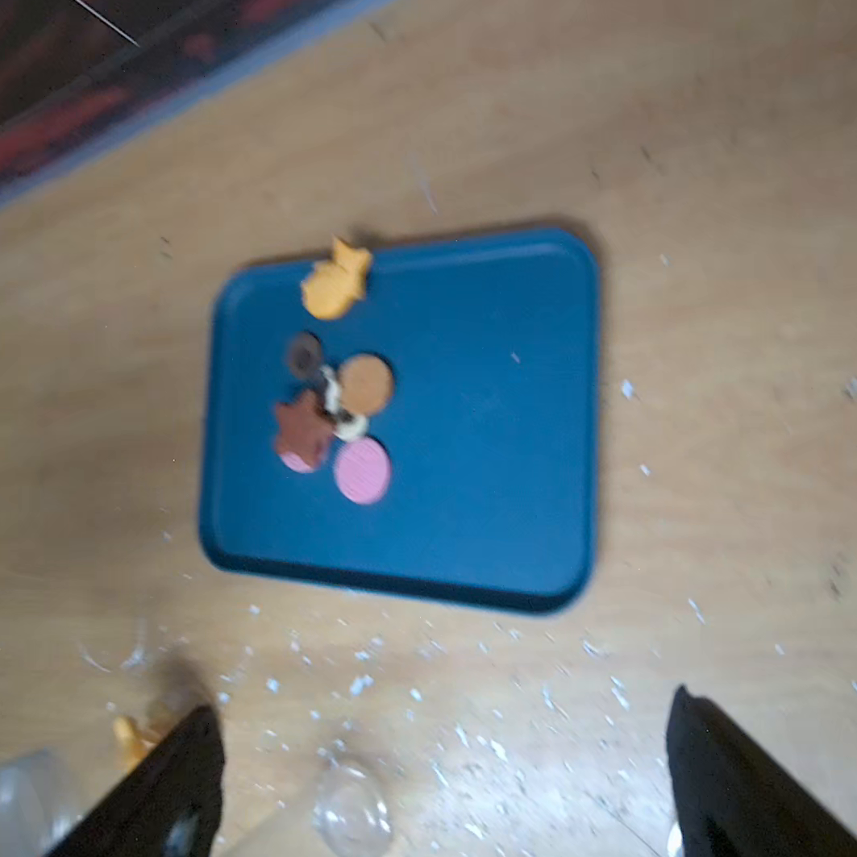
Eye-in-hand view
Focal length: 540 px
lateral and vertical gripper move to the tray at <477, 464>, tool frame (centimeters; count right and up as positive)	(+2, -9)
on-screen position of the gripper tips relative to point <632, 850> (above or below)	above
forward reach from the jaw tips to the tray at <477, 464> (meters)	0.24
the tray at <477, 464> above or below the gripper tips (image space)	above
